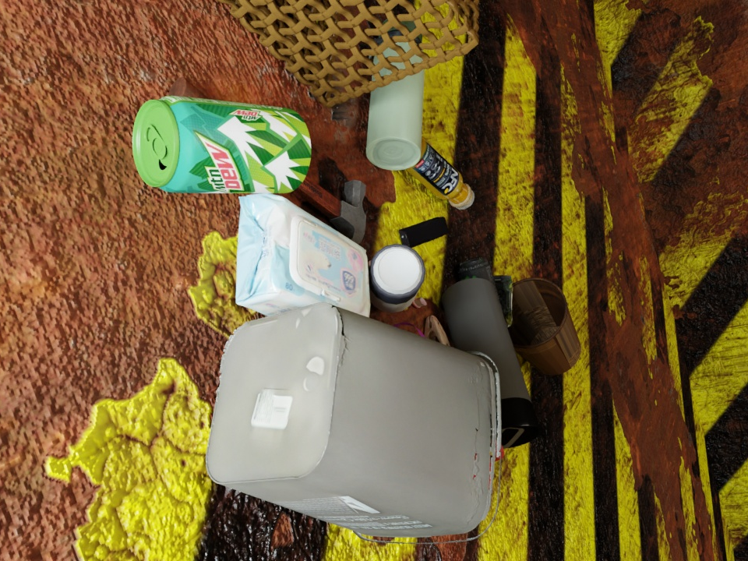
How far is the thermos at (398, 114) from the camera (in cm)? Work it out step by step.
Edges: (395, 81), (394, 170)
True size across the view ≈ 12.7 cm
Apparent size = √((395 - 394)² + (170 - 81)²) = 89 px
Focal length ≈ 710 px
Depth = focal length × true size / apparent size = 710 × 12.7 / 89 = 101.3 cm
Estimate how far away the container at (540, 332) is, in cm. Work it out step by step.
Edges: (525, 279), (556, 375)
True size across the view ≈ 18.1 cm
Apparent size = √((556 - 525)² + (375 - 279)²) = 101 px
Depth = focal length × true size / apparent size = 710 × 18.1 / 101 = 127.2 cm
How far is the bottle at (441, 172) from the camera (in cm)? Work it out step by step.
Edges: (419, 159), (473, 203)
True size across the view ≈ 10.7 cm
Apparent size = √((473 - 419)² + (203 - 159)²) = 70 px
Depth = focal length × true size / apparent size = 710 × 10.7 / 70 = 108.5 cm
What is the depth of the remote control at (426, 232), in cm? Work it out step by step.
Edges: (400, 240), (447, 224)
True size across the view ≈ 7.4 cm
Apparent size = √((447 - 400)² + (240 - 224)²) = 50 px
Depth = focal length × true size / apparent size = 710 × 7.4 / 50 = 105.1 cm
